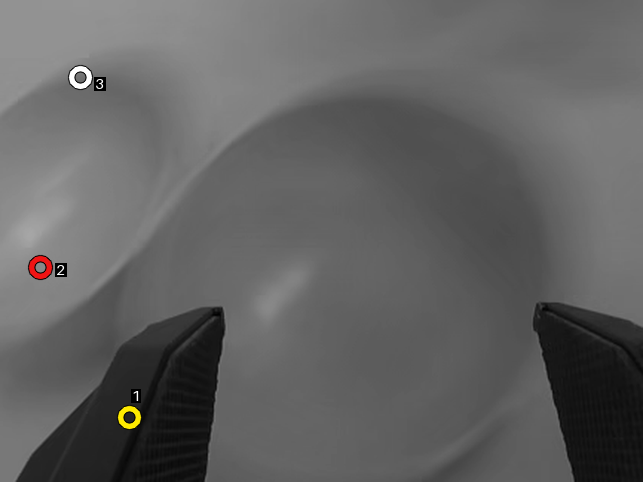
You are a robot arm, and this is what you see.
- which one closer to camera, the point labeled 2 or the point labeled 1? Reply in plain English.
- Of the point labeled 1 and the point labeled 2, the one nearer the lens is the point labeled 1.
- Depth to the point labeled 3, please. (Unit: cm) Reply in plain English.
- Measured from the camera, the point labeled 3 is 31cm away.
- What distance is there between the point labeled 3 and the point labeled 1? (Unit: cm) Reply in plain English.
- The distance separating the point labeled 3 and the point labeled 1 is roughly 28cm.
